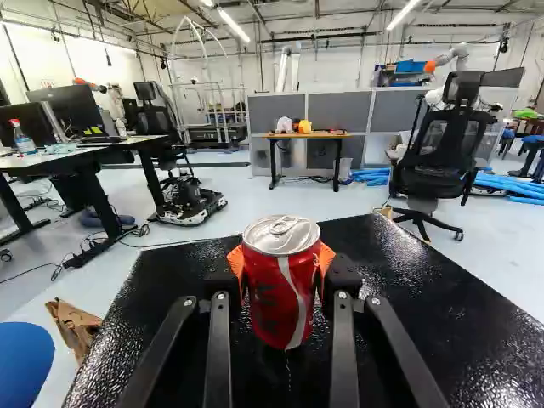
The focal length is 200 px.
Of the red metal cylinder at <280, 292> and the point at <135, 240>, the camera is farther from the point at <135, 240>.
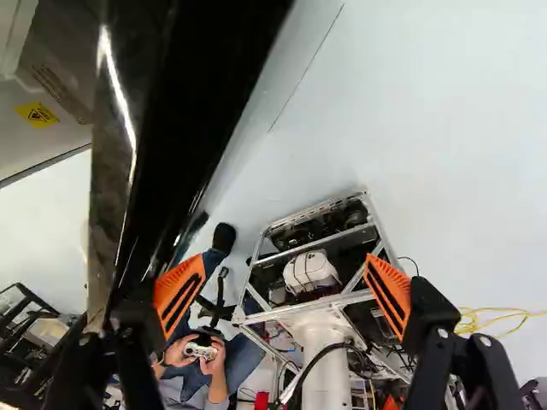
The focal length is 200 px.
Of the point at <82, 251> and the point at <402, 125>, the camera is farther from the point at <82, 251>.
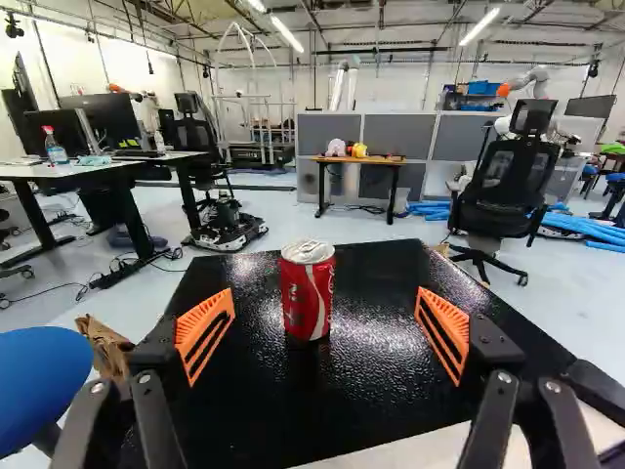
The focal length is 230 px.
Of the point at <189, 403> and the point at <61, 222>, the camera is farther from the point at <61, 222>.
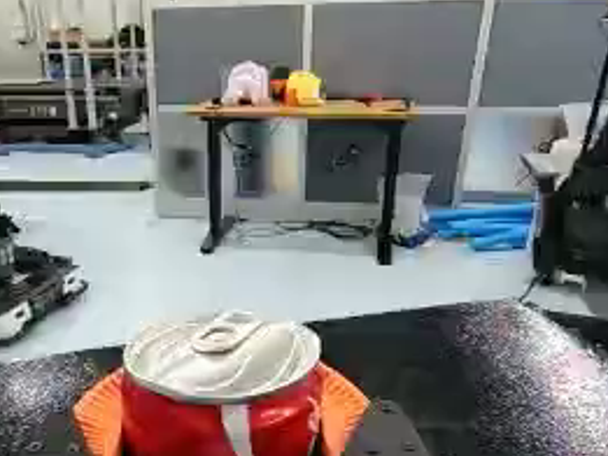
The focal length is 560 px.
Of the point at <604, 373> and the point at <369, 136>, the camera is farther from the point at <369, 136>.
